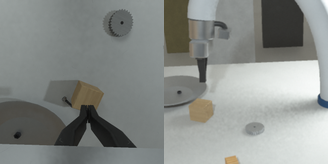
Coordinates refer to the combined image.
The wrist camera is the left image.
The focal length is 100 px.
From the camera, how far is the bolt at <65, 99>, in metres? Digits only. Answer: 0.225
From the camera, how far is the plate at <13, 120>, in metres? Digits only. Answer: 0.225
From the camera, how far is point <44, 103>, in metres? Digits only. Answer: 0.231
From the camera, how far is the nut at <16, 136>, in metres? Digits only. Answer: 0.231
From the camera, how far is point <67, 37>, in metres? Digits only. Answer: 0.207
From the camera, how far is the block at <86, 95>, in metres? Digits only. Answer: 0.190
